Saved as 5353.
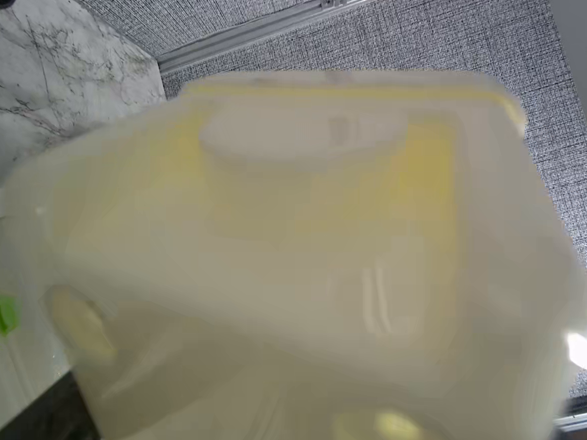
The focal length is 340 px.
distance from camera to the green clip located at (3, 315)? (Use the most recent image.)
0.214 m
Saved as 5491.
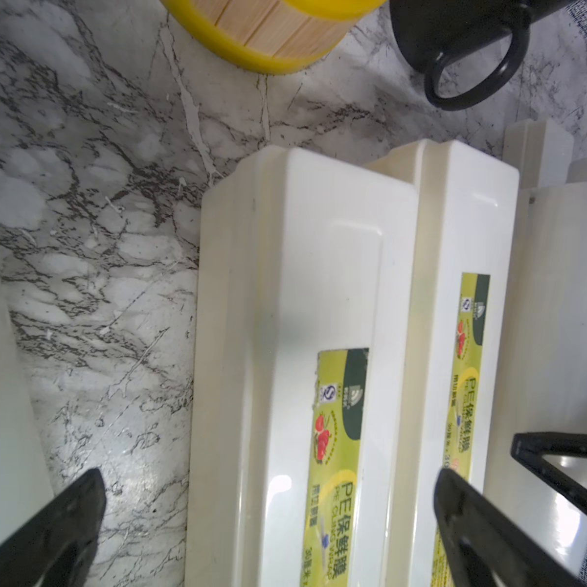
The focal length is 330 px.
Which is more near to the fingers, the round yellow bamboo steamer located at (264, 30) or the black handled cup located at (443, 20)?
The round yellow bamboo steamer
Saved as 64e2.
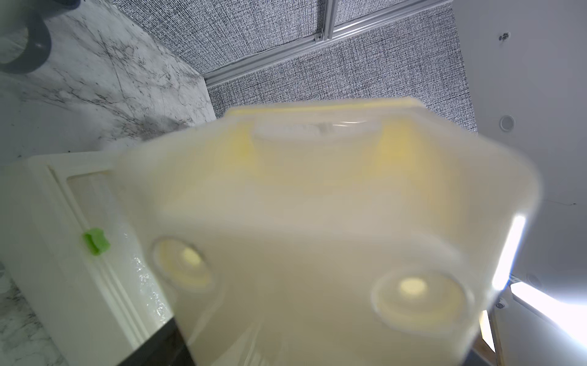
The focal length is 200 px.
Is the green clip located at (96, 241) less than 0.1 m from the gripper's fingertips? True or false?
False
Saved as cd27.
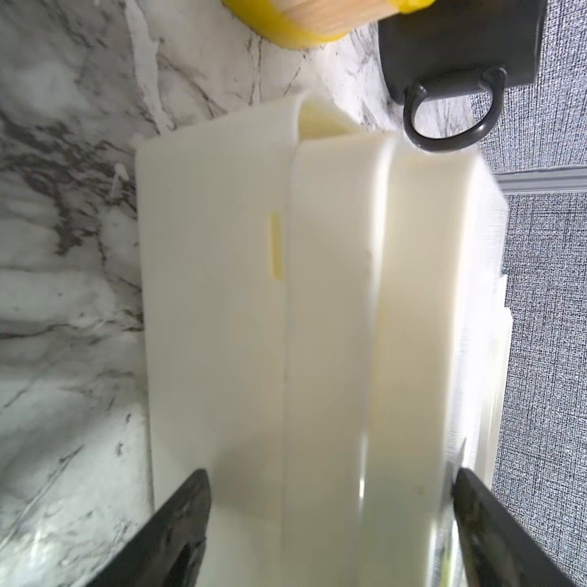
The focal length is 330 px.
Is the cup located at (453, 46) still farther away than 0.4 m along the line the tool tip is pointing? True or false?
False
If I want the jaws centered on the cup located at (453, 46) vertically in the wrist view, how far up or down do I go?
0.128 m up
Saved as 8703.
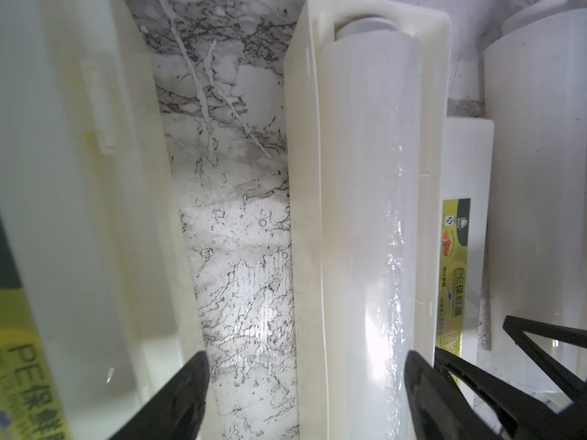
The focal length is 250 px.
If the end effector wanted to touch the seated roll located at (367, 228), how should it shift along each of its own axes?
0.032 m to the right, then 0.033 m up, then 0.043 m forward
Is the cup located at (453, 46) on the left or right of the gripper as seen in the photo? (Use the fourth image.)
Right
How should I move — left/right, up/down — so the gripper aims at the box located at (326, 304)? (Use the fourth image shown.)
0.001 m to the right, then 0.055 m up
